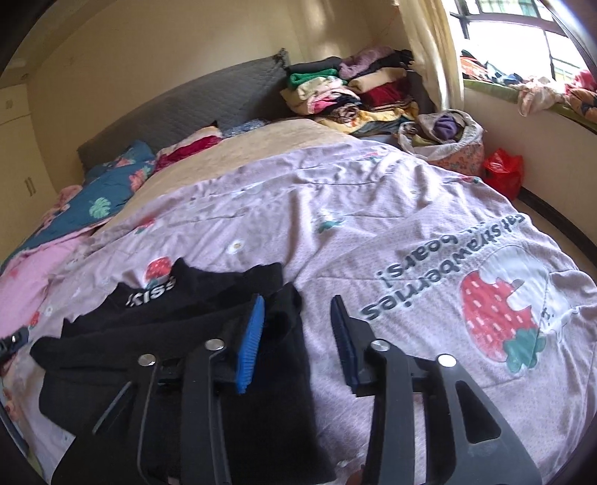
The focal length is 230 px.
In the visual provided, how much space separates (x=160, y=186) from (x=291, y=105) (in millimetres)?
1164

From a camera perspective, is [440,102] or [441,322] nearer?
[441,322]

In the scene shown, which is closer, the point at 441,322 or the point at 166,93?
the point at 441,322

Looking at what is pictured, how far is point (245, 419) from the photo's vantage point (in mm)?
123

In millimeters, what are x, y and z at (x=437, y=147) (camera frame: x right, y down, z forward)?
(756, -522, 982)

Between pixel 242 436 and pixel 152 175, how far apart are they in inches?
63.65

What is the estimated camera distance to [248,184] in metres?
0.521

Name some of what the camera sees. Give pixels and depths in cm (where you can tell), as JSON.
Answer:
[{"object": "fabric basket", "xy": [444, 138], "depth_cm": 97.5}, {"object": "red bag", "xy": [502, 172]}, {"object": "cover", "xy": [373, 231], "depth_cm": 27.3}]

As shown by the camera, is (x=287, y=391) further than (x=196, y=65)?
No

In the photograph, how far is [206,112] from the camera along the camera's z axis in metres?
1.549

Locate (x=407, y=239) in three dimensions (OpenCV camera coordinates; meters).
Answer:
(0.130, -0.006, 0.246)

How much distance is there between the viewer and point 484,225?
0.215 m

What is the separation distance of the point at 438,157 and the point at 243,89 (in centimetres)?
153.0

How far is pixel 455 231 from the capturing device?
234 mm

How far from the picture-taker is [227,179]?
549 millimetres

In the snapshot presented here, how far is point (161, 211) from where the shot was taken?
1.711 ft

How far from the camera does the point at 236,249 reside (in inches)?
12.79

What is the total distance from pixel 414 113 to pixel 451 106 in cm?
29.3
